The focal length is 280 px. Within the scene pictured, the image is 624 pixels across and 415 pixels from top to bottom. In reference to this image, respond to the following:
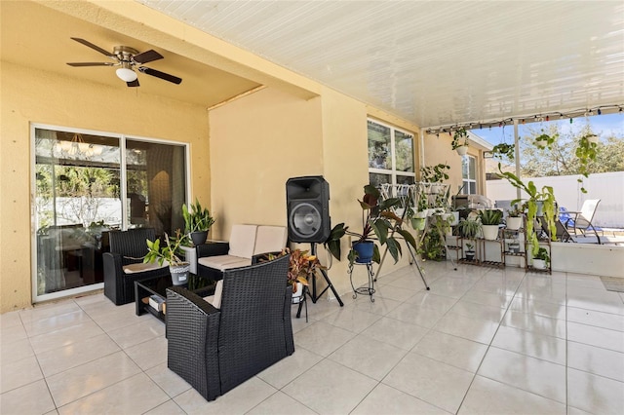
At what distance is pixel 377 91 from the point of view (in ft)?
12.0

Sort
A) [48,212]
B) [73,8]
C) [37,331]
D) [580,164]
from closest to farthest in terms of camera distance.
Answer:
[73,8], [37,331], [48,212], [580,164]

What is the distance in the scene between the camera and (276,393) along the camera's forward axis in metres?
1.76

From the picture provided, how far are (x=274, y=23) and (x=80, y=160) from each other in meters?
3.37

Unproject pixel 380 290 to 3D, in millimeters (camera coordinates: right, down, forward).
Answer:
(892, 1082, 3682)

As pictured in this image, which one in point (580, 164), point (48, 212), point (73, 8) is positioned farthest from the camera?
point (580, 164)

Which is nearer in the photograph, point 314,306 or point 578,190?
point 314,306

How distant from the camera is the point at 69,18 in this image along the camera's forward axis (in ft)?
7.89

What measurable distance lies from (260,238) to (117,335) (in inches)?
69.9

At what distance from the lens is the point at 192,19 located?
2.09 metres

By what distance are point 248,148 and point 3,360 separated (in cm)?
322

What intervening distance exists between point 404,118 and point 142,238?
451cm

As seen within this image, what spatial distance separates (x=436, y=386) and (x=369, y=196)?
202 centimetres

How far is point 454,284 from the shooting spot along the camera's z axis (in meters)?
3.80

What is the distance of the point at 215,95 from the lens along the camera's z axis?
4.38 m

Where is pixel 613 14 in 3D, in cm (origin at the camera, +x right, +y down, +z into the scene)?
(222, -142, 209)

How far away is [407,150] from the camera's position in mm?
5328

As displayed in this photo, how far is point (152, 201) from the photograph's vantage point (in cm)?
447

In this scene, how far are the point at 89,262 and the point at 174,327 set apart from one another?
2.86 metres

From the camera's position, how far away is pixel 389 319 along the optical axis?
2805 mm

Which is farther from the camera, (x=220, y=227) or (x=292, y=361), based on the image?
(x=220, y=227)

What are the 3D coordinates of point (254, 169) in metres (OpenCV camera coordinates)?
(-0.83, -0.54, 4.11)

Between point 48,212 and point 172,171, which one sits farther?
point 172,171
